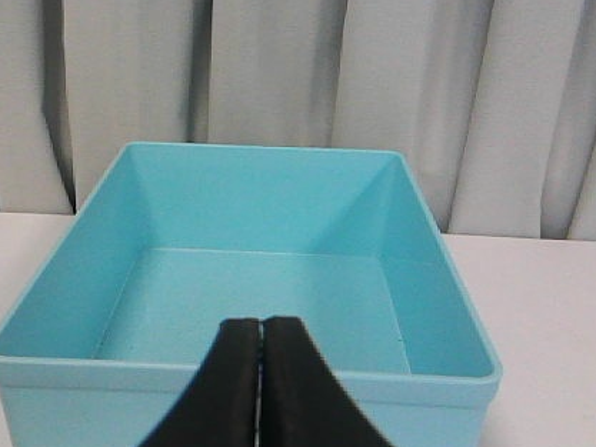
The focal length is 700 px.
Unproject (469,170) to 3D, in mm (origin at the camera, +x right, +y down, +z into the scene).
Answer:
(160, -50, 669)

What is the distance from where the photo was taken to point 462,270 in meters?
0.631

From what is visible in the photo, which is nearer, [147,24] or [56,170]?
[147,24]

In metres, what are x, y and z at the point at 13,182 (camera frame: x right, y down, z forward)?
(-0.277, -0.040, 0.673)

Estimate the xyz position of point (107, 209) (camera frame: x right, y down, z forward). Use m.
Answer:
(-0.143, -0.011, 0.522)

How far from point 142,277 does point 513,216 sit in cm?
35.7

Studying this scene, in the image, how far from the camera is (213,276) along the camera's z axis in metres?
0.591

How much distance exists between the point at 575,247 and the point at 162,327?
1.316 ft

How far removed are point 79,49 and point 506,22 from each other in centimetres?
36.6

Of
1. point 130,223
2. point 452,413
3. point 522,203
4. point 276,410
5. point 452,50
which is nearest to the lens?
point 276,410

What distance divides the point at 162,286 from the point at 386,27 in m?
0.286

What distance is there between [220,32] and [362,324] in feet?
0.897

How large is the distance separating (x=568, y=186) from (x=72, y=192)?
48.3 cm

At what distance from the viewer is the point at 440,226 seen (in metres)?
0.716

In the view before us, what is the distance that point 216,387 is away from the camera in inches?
3.50

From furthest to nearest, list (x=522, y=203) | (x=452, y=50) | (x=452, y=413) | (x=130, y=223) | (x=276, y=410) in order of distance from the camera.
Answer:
(x=522, y=203)
(x=452, y=50)
(x=130, y=223)
(x=452, y=413)
(x=276, y=410)

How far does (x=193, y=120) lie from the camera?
2.169 feet

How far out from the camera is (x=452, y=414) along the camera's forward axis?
0.331 metres

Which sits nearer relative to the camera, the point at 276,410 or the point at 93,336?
the point at 276,410

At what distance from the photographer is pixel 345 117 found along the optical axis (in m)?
0.635

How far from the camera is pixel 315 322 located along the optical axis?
540 millimetres

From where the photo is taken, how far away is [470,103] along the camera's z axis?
65.4 centimetres

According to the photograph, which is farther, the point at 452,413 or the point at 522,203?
the point at 522,203
